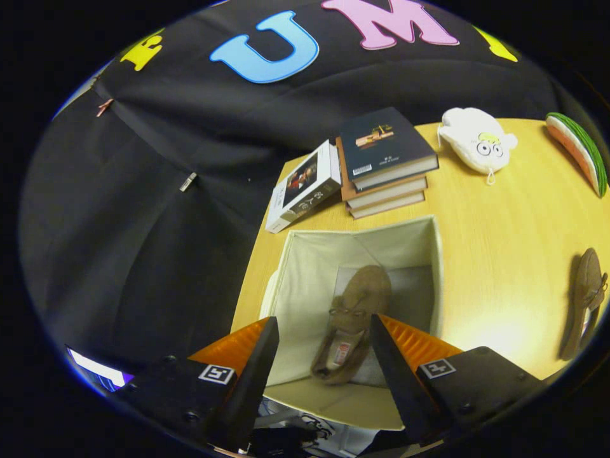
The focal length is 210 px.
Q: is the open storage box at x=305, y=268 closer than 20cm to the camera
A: Nope
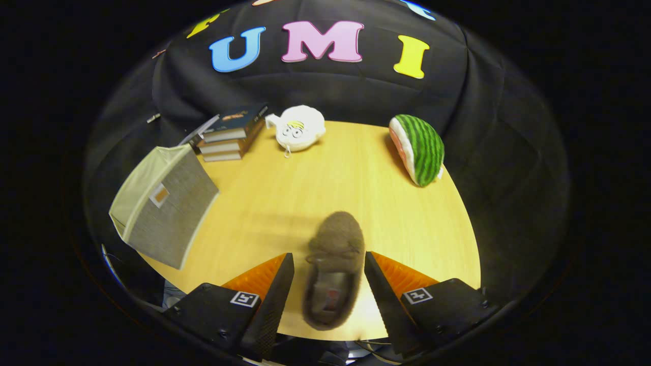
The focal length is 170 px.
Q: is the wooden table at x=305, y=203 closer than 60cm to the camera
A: Yep
